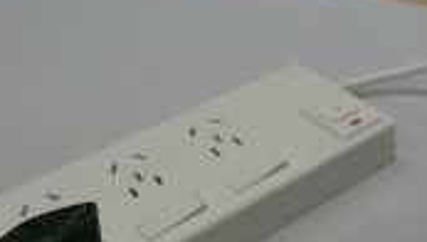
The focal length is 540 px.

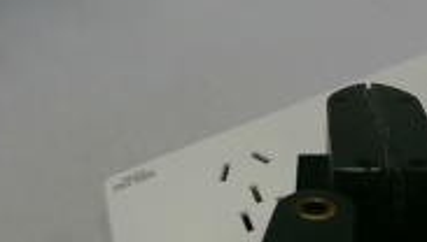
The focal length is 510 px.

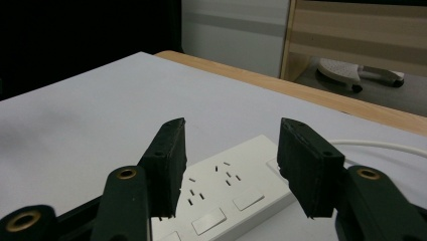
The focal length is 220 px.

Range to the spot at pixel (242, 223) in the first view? I'd say 0.235 meters.
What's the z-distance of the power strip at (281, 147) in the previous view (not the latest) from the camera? About 0.184 meters from the camera.
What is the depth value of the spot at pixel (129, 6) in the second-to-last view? The camera is 0.331 meters from the spot at pixel (129, 6) in the second-to-last view.
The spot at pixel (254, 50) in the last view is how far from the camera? Somewhere near 1.491 meters.
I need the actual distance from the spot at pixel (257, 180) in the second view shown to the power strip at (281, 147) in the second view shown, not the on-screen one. approx 0.016 meters
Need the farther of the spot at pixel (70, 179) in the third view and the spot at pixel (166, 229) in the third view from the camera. My answer is the spot at pixel (70, 179) in the third view.
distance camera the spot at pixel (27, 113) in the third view Depth: 0.397 meters.
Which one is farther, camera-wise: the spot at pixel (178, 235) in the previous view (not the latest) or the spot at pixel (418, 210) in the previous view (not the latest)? The spot at pixel (178, 235) in the previous view (not the latest) is the more distant one.
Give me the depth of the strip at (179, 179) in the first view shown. Roughly 0.255 meters from the viewpoint.
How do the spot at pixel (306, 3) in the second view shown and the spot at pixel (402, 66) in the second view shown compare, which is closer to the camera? The closer one is the spot at pixel (402, 66) in the second view shown.
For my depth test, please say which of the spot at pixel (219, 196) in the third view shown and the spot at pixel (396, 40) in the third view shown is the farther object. The spot at pixel (396, 40) in the third view shown is the more distant one.
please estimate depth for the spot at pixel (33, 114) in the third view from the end The depth is 0.376 meters.
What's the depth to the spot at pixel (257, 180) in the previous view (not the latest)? Its depth is about 0.176 meters.
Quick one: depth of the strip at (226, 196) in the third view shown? Approximately 0.215 meters.
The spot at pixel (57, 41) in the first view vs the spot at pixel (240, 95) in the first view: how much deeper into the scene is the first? Roughly 0.159 meters farther from the camera.
